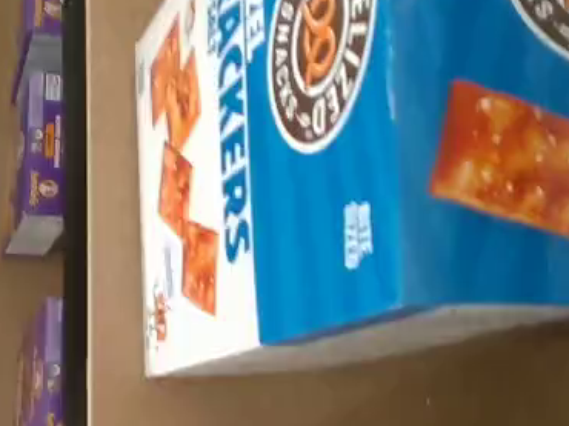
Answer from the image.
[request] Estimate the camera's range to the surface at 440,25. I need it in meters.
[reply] 0.184
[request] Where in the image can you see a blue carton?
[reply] 437,93
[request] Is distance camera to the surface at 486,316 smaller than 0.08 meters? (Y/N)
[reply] N.
